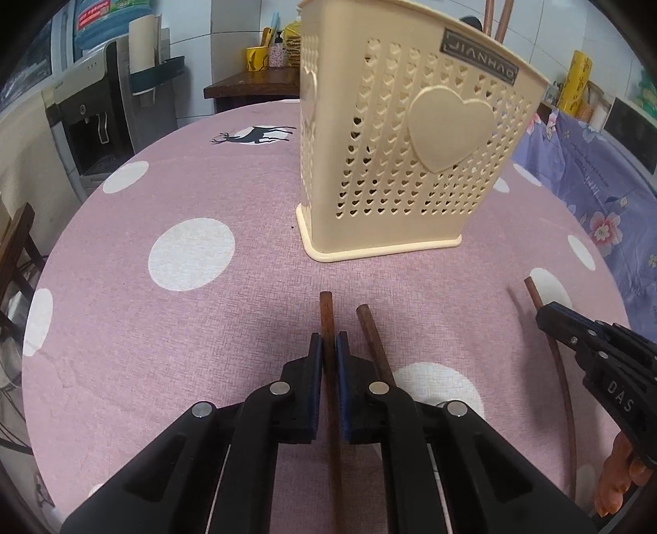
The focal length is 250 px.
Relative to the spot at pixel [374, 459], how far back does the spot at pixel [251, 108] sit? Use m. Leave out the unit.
0.257
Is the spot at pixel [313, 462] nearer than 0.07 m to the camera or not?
No.
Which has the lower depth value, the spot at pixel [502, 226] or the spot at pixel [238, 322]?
spot at pixel [238, 322]
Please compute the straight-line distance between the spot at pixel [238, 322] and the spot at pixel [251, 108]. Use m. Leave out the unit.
0.396
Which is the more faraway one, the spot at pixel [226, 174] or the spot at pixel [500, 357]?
spot at pixel [226, 174]
